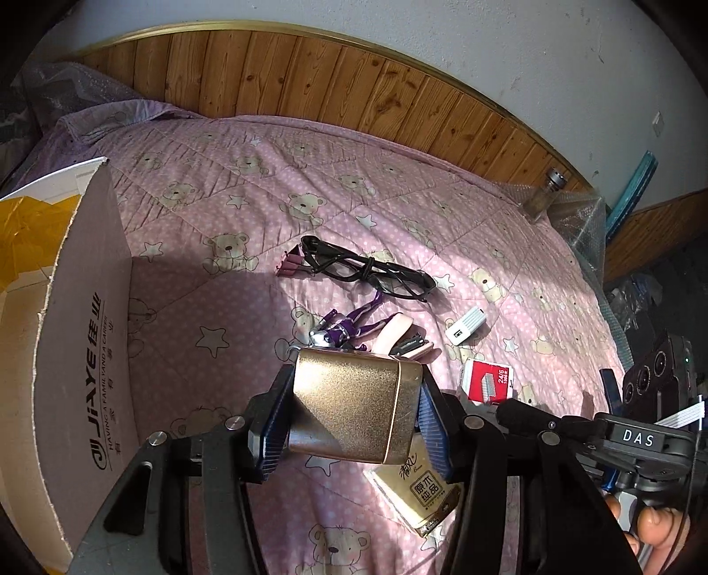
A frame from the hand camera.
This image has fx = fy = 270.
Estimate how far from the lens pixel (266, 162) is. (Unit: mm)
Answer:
386 mm
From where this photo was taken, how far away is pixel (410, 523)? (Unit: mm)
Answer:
150 mm
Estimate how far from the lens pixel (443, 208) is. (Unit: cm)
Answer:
47.9 cm
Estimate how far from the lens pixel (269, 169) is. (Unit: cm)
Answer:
37.6 cm
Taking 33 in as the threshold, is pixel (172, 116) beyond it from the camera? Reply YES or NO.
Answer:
NO
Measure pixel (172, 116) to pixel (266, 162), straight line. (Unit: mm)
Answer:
309 mm
